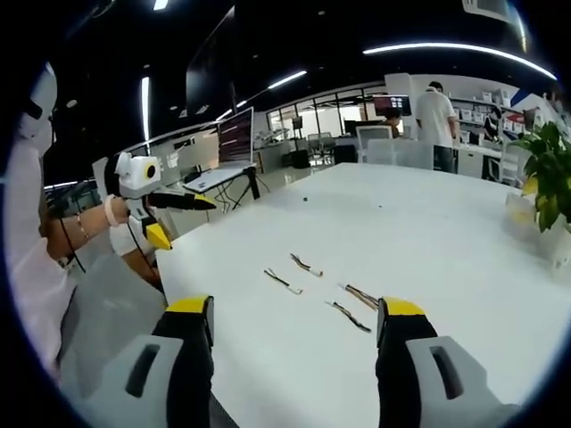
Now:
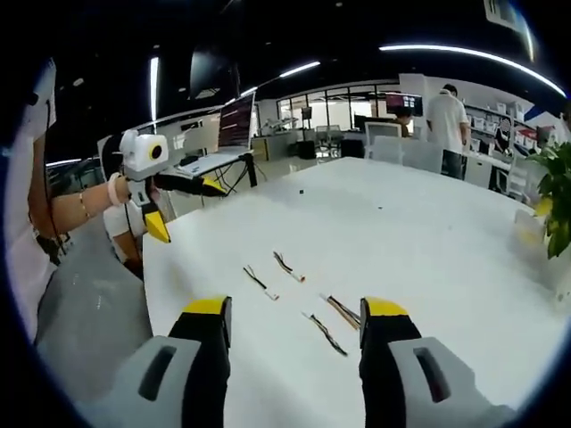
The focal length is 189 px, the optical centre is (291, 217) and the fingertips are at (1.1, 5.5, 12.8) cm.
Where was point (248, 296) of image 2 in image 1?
[272, 293]
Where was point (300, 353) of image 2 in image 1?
[328, 336]
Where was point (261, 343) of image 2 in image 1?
[292, 332]
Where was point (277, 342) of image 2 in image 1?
[306, 330]
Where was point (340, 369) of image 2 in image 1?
[363, 345]
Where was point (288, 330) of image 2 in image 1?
[315, 318]
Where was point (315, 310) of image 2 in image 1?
[336, 298]
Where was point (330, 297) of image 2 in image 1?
[348, 285]
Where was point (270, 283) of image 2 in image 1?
[292, 281]
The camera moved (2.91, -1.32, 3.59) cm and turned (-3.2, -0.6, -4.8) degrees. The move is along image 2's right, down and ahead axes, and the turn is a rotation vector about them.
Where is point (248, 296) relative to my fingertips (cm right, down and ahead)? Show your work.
In image 1: (272, 293)
Lens distortion: too large to triangulate
Depth ≈ 27.5 cm
Right of the camera ≈ -6.8 cm
Down from the camera ≈ 12.4 cm
Offset = (right, down, depth) − fingertips = (-6.8, 12.4, 27.5) − (1.1, 5.5, 12.8) = (-7.9, 6.9, 14.7) cm
Between the fingers? no
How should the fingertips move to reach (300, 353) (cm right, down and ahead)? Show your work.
In image 1: (328, 336)
Lens distortion: too large to triangulate
Depth ≈ 18.4 cm
Right of the camera ≈ 1.1 cm
Down from the camera ≈ 16.3 cm
Offset = (right, down, depth) − fingertips = (1.1, 16.3, 18.4) − (1.1, 5.5, 12.8) = (0.0, 10.8, 5.6) cm
Between the fingers? no
